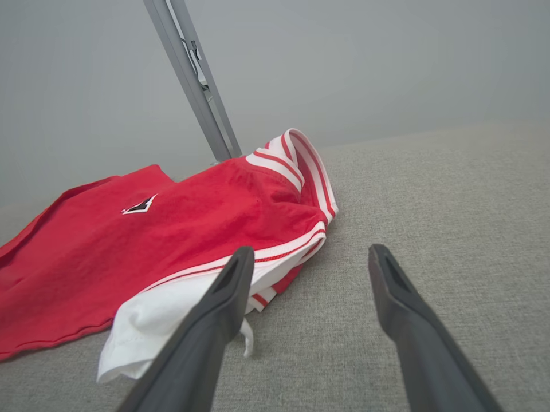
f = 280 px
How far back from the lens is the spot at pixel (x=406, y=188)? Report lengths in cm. 25.2 cm.
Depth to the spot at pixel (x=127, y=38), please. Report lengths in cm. 60.4 cm.
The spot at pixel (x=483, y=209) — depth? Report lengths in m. 0.208 m.
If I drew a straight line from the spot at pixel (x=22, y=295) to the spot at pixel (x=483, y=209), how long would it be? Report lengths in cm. 36.0 cm.
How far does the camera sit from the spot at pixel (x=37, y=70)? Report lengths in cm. 68.2 cm.
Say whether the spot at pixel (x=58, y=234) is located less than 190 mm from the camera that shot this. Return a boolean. False
